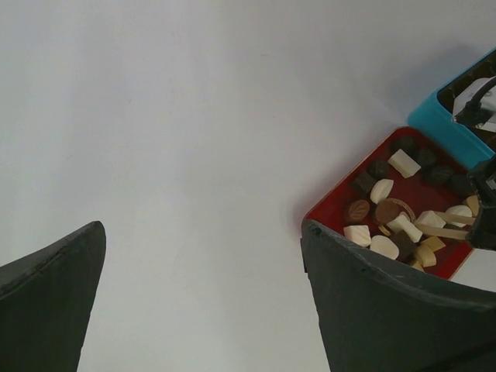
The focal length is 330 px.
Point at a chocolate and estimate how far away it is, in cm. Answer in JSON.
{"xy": [356, 212], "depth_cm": 41.2}
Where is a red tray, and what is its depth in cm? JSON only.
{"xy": [427, 198], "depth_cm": 44.1}
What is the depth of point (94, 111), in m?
0.467
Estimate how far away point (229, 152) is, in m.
0.452
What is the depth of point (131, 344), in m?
0.364
